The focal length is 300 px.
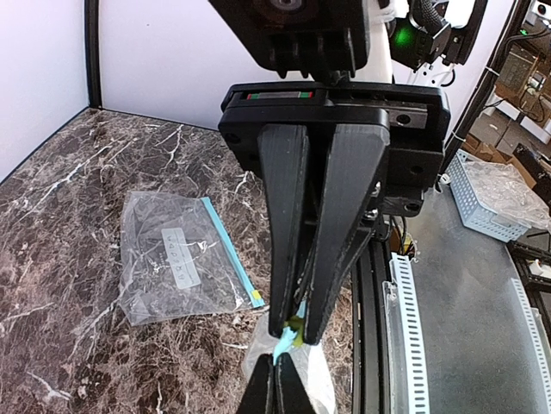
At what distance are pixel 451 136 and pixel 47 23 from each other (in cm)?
103.6

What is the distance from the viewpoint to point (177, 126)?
68.3cm

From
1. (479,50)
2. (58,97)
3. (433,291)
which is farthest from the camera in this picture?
(58,97)

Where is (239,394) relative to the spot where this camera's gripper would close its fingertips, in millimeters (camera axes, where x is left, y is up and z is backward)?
(36, -167, -211)

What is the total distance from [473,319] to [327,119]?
21.58 inches

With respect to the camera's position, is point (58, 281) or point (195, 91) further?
point (195, 91)

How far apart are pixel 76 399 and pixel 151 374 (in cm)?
10.3

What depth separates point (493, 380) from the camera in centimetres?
34.6

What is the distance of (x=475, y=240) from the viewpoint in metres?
0.609

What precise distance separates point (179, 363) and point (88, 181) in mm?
381

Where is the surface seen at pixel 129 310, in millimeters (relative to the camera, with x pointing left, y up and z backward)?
(175, -128, -330)

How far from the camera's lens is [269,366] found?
0.263 feet

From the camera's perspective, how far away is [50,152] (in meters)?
0.528

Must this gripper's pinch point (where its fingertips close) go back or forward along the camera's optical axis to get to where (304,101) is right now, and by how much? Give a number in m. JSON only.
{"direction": "forward", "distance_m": 0.021}

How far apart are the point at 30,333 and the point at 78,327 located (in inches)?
2.97

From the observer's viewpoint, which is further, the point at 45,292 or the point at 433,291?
the point at 433,291

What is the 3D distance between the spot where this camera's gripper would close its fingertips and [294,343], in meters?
0.011

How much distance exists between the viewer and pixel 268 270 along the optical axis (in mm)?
445

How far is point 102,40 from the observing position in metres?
0.629

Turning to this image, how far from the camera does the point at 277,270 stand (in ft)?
0.341

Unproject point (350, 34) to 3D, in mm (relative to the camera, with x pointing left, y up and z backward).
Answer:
(-21, 43, -63)

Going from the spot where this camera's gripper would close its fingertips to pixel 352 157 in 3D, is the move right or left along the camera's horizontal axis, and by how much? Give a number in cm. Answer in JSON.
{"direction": "right", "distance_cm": 2.7}

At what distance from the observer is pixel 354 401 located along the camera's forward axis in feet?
1.034

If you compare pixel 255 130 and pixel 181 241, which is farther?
pixel 181 241

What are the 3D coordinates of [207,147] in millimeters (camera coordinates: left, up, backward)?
(136, 135, -642)

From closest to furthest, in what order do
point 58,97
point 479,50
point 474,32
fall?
point 474,32
point 479,50
point 58,97

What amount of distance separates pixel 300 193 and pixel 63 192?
529mm
